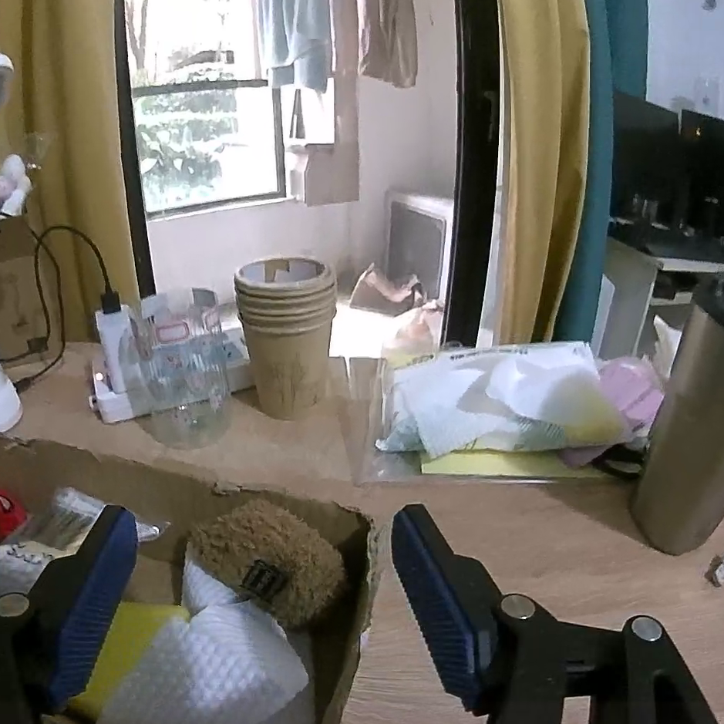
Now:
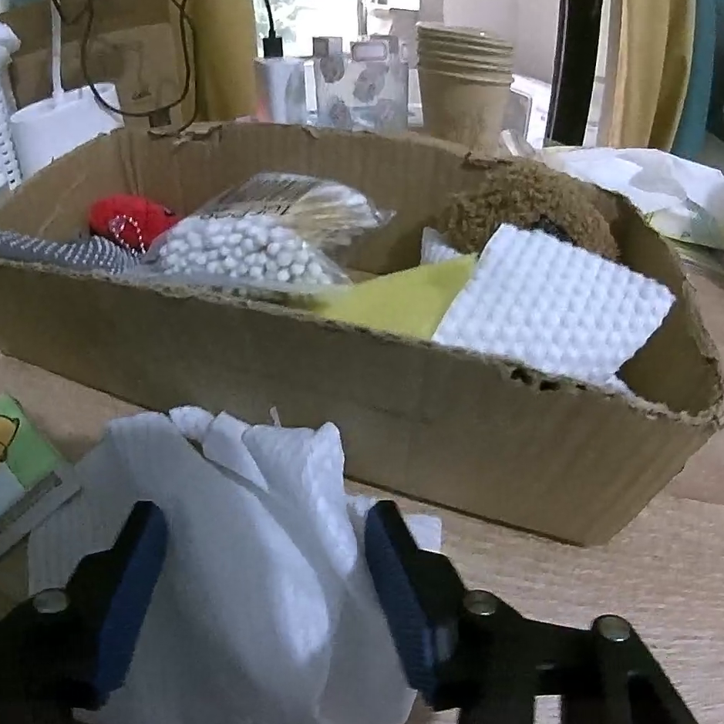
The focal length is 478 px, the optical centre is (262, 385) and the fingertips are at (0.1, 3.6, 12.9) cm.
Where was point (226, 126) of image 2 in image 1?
[39, 440]
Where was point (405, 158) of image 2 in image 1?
[168, 484]
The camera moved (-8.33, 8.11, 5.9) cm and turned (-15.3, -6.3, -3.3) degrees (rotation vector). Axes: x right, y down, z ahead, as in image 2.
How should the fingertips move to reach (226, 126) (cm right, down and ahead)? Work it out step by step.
Match in image 1: (39, 440)
Lens distortion: too large to triangulate
Depth by eye ≈ 20.3 cm
Right of the camera ≈ -1.7 cm
Down from the camera ≈ -12.3 cm
From the fingertips = (right, down, depth) − fingertips = (-1.7, -12.3, 20.3) − (0.1, 3.6, 12.9) = (-1.8, -15.9, 7.4) cm
Is that point where the fingertips would close? no
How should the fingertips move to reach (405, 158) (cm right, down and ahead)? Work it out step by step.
Match in image 1: (168, 484)
Lens distortion: too large to triangulate
Depth by eye ≈ 17.9 cm
Right of the camera ≈ 6.1 cm
Down from the camera ≈ -9.6 cm
From the fingertips = (right, down, depth) − fingertips = (6.1, -9.6, 17.9) − (0.1, 3.6, 12.9) = (6.0, -13.2, 5.0) cm
Is that point where the fingertips would close? no
